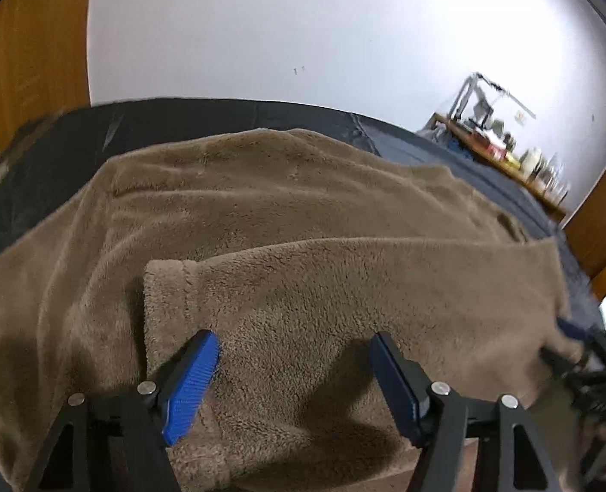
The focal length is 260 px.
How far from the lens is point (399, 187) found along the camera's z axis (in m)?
0.220

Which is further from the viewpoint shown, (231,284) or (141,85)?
(141,85)

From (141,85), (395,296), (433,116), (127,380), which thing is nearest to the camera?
(127,380)

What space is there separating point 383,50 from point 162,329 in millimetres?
1704

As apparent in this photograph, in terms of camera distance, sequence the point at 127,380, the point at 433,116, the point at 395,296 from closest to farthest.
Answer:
1. the point at 127,380
2. the point at 395,296
3. the point at 433,116

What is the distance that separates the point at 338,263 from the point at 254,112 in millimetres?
332

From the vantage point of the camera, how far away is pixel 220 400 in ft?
0.309

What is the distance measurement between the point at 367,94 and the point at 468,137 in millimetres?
712

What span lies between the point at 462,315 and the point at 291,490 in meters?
0.139

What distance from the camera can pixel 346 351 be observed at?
0.114 metres

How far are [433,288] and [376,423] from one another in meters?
0.088

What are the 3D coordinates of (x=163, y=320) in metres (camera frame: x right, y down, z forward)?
(-0.059, 0.031, 0.097)

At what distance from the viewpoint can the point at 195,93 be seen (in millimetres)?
1253

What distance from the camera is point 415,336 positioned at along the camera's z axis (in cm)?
12.5

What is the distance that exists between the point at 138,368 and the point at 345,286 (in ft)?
0.360

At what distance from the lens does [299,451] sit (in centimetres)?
8.4

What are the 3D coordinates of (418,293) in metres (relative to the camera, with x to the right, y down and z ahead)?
(0.068, 0.027, 0.141)

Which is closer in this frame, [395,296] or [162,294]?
[162,294]

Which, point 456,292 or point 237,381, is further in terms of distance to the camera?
point 456,292

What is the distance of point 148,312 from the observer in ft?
0.317

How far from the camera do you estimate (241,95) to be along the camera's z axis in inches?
52.19

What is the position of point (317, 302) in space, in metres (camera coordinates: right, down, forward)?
(0.007, 0.027, 0.123)

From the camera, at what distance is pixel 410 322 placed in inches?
5.09
